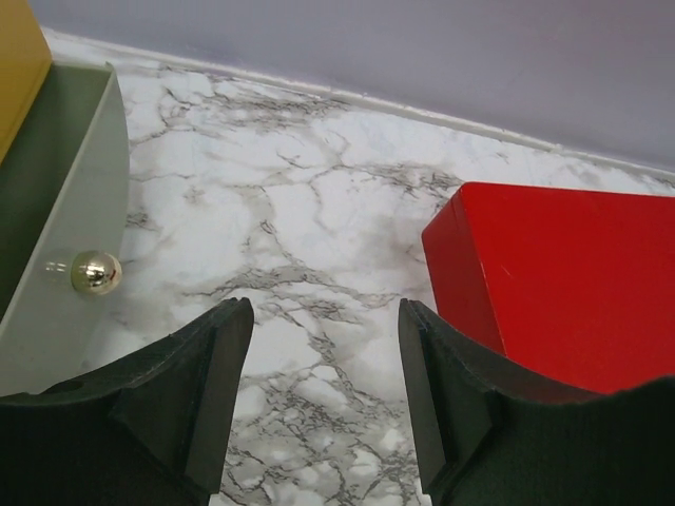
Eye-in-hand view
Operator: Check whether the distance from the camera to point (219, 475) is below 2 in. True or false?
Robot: False.
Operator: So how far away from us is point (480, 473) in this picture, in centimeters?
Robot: The camera is 6.8 cm from point (480, 473).
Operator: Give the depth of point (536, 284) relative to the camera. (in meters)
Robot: Looks like 0.277 m.
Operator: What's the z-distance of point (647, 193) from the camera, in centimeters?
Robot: That's 47.3 cm.
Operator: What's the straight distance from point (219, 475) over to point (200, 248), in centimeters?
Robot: It's about 20.7 cm.
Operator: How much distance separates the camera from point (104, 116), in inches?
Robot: I'd say 8.6 in.
